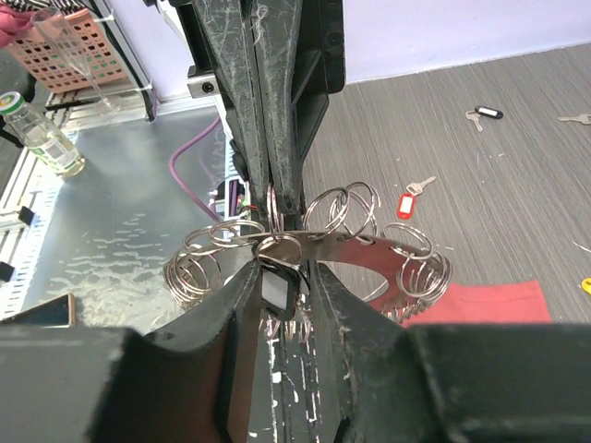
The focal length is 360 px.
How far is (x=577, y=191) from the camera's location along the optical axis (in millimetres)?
540

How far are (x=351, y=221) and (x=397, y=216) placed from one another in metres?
0.072

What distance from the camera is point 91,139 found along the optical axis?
770mm

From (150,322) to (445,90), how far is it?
666 mm

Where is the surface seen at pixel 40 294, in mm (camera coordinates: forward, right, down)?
(581, -405, 112)

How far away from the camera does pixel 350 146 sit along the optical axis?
0.654 meters

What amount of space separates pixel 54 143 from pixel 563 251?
84.6 centimetres

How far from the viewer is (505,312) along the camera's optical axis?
1.498ft

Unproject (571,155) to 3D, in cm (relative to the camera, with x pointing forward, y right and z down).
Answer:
(57.5, 45.0, -11.2)

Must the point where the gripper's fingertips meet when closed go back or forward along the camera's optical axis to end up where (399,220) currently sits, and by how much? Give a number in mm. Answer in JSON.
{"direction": "forward", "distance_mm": 410}

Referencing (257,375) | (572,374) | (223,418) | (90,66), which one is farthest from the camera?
(90,66)

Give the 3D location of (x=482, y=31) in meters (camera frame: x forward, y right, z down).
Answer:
(0.734, 0.393, -0.396)

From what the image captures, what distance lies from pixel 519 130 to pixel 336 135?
313 millimetres

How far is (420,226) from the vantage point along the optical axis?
1.799 ft

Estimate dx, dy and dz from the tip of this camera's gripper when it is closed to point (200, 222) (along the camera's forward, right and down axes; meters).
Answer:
(0.460, -0.148, -0.022)

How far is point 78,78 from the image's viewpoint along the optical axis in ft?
2.747

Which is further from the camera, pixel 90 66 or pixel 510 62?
pixel 90 66

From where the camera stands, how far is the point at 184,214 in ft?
2.050

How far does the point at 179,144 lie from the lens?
0.723 meters

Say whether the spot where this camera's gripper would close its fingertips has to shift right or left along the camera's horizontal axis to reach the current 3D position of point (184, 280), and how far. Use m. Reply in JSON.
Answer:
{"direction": "left", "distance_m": 0.048}

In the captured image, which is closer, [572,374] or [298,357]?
[572,374]

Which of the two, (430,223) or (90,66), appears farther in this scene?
(90,66)

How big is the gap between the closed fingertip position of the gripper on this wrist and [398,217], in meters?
0.447

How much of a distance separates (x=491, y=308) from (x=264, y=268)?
1.382 ft

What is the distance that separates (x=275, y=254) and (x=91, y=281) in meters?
0.540

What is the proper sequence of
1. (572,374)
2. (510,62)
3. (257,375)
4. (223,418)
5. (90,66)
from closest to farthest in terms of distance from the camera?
(572,374), (223,418), (257,375), (510,62), (90,66)

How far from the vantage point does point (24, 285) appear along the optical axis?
59.5cm
